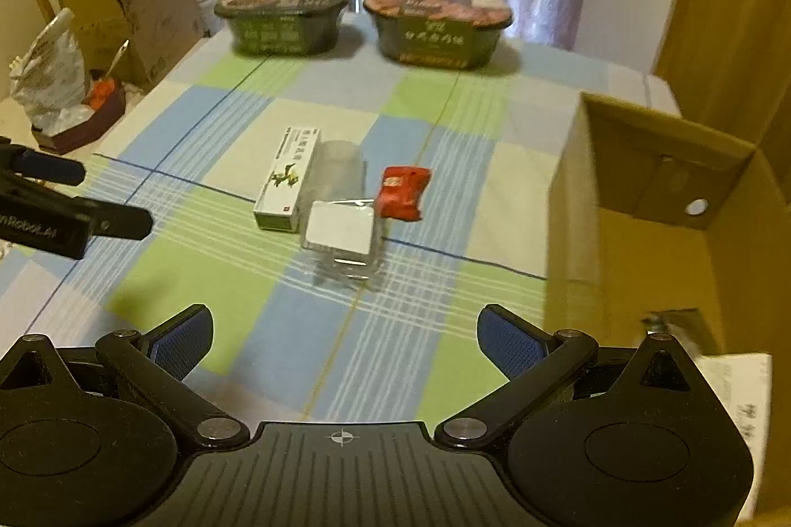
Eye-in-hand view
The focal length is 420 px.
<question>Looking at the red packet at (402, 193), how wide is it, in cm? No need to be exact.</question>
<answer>My estimate is 4 centimeters.</answer>
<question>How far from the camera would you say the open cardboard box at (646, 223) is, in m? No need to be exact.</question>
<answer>0.36 meters, roughly.</answer>
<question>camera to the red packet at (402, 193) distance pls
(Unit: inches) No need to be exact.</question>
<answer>16 inches or so.</answer>
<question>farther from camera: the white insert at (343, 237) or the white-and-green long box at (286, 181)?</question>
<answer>The white-and-green long box sits farther back.</answer>
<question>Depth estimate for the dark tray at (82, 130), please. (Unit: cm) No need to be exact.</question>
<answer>Approximately 93 centimeters.</answer>
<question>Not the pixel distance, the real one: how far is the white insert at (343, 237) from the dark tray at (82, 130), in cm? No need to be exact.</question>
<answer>Just about 92 centimeters.</answer>
